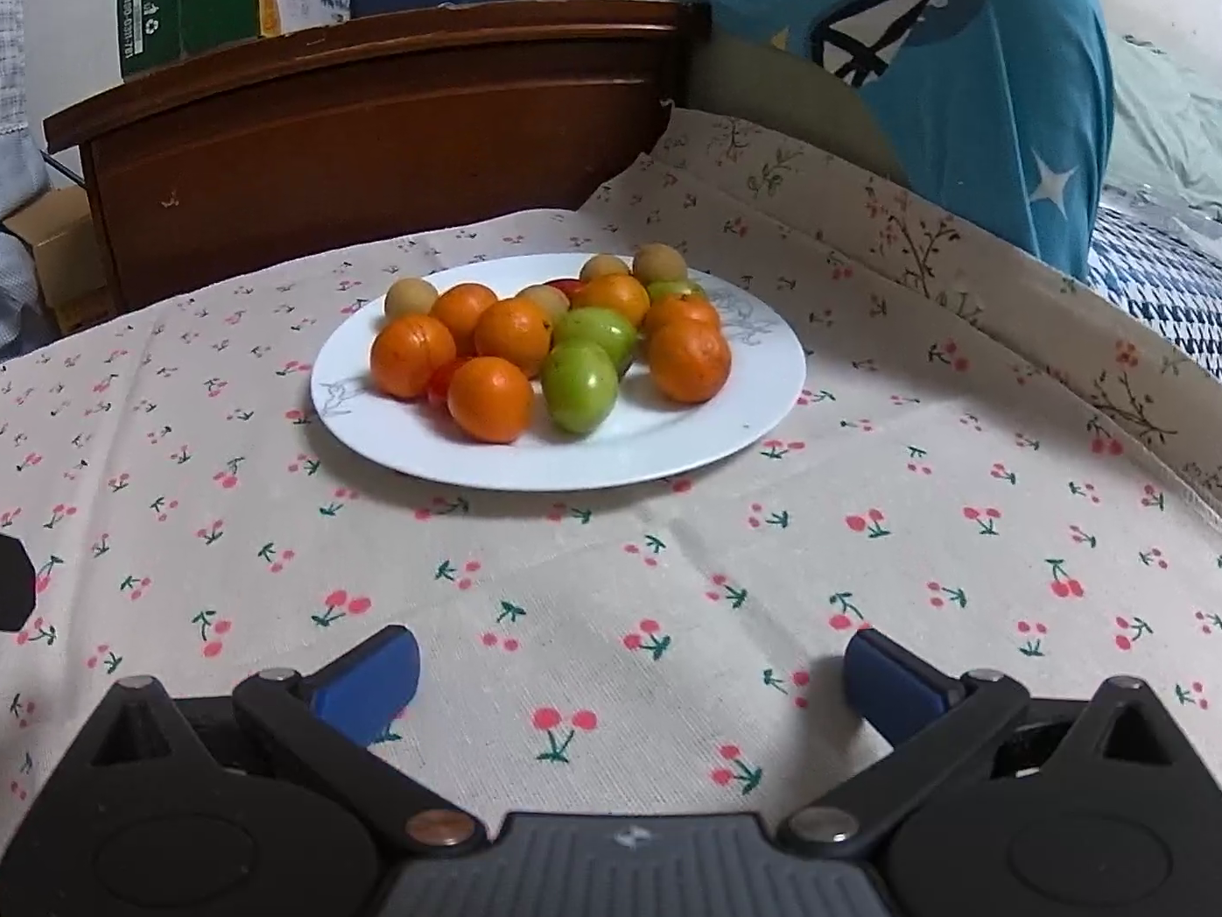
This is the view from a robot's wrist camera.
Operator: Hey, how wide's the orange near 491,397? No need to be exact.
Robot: My estimate is 0.03 m.
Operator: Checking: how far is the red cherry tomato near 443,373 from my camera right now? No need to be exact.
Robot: Close to 0.23 m.
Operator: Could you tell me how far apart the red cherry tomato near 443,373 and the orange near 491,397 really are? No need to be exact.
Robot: ~0.04 m
